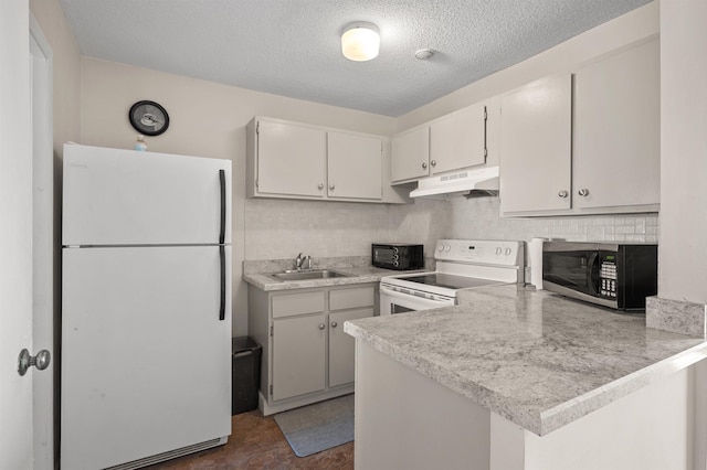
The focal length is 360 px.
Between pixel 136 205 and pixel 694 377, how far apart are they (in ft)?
7.87

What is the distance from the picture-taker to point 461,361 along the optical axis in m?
0.89

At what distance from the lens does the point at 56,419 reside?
1848mm

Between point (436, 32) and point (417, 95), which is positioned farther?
point (417, 95)

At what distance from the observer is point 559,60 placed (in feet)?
7.50

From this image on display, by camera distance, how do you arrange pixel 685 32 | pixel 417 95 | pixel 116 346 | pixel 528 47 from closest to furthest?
pixel 685 32 → pixel 116 346 → pixel 528 47 → pixel 417 95

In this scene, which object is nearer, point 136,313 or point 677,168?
point 677,168

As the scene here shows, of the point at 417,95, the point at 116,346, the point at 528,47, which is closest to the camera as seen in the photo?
the point at 116,346

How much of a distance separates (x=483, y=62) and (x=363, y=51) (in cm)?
96

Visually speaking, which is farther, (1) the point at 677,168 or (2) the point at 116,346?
(2) the point at 116,346

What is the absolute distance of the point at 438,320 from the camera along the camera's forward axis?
129cm

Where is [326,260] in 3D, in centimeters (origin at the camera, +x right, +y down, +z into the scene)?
(-25, 24, 328)

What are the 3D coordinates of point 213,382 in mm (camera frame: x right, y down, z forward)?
(-806, 850, 2088)

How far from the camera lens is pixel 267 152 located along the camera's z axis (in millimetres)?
2758

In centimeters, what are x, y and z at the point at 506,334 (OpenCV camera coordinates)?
(48, 31, 113)

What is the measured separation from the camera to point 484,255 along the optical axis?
2.76m

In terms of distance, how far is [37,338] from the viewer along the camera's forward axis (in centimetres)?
160

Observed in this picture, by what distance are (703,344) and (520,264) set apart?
58.4 inches

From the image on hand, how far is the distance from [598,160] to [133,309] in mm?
2438

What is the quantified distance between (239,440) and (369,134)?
2.63m

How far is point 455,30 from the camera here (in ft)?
6.82

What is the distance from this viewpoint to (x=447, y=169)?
2.71 metres

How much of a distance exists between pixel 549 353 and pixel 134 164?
6.62 feet
